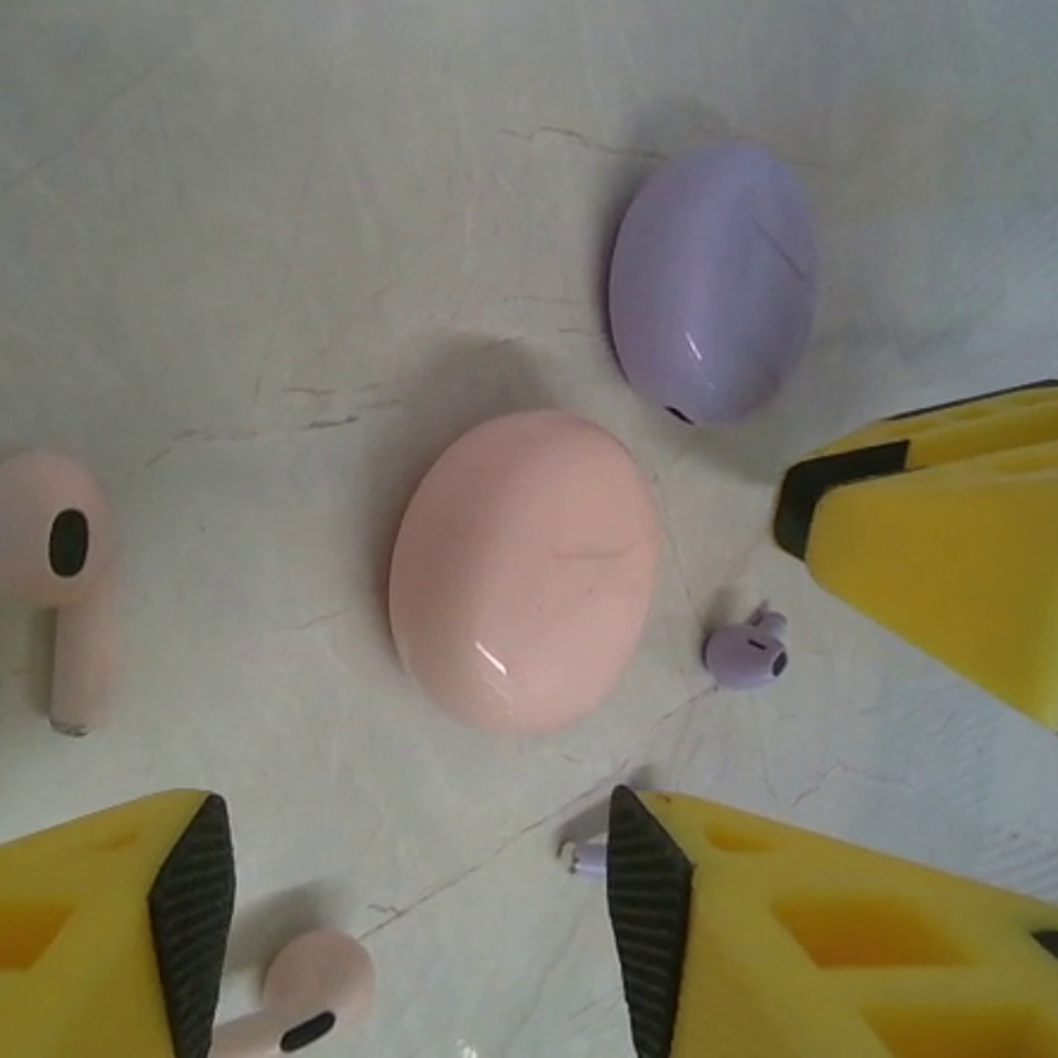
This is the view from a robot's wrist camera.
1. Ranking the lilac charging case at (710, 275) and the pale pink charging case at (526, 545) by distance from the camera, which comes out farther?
the lilac charging case
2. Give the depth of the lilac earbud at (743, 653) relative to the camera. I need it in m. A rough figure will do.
around 0.20m
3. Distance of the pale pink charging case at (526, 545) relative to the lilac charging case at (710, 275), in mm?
around 57mm
